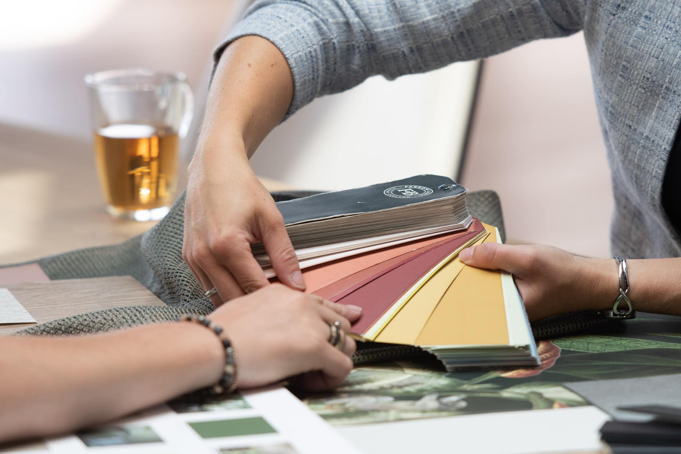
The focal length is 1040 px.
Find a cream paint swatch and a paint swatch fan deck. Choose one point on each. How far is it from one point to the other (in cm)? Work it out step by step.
Cream paint swatch: pixel (413, 290), depth ~ 76.2 cm
Paint swatch fan deck: pixel (412, 271), depth ~ 78.2 cm
Gap across the image ~ 1.3 cm
Depth gap = 78.2 - 76.2 = 2.0 cm
Distance = sqrt(gap across the image**2 + depth gap**2) = sqrt(1.3**2 + 2.0**2) = 2.4 cm
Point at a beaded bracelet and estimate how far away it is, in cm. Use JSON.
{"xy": [228, 355], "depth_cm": 66.6}
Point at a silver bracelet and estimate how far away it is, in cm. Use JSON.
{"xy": [621, 296], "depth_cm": 82.7}
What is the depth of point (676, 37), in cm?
93.4
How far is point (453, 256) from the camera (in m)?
0.805
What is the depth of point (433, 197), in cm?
81.4
